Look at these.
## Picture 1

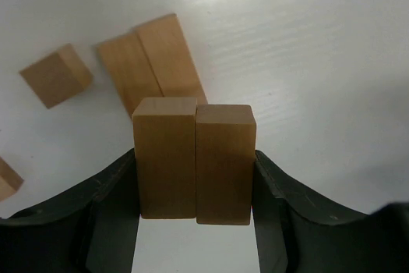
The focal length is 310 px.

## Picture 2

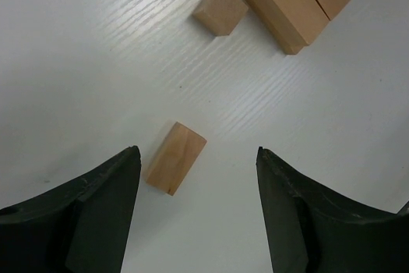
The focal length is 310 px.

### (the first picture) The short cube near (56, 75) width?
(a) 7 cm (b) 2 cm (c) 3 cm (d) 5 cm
c

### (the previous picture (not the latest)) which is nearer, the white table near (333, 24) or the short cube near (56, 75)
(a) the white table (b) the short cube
b

